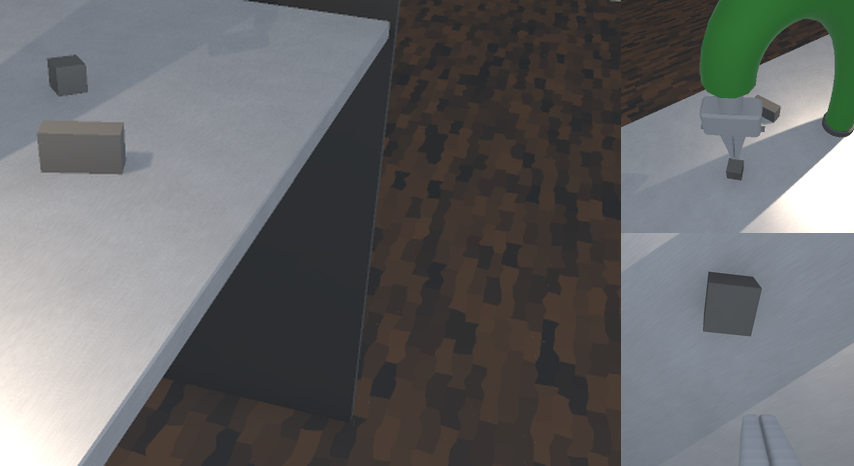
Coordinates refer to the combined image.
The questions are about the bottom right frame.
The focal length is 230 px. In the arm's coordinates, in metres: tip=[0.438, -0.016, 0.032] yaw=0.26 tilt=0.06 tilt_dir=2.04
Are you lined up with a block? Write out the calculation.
Block: at (730, 304)
Where the gripper would land: (733, 321)
Offset right in the picture ≈ -0.007 m
Offset up in the picture ≈ 0.030 m
Picture right, in the arm's axes = (cos(yaw), sin(yaw)) = (cos(0.26), sin(0.26)) = (0.966, 0.257)
Picture up, in the arm's axes = (-sin(yaw), cos(yaw)) = (-0.257, 0.966)
Move = offset right × picture right + offset up × picture up = -0.007 × (0.966, 0.257) + 0.030 × (-0.257, 0.966) = (-0.014, 0.027) m
New position = tip + move = (0.438, -0.016) + (-0.014, 0.027) = (0.424, 0.011) m
Distance to move = √((-0.014)² + 0.027²) = 0.030 m
Lined up (within 0.02 m)? 0.030 ≥ 0.02, so no
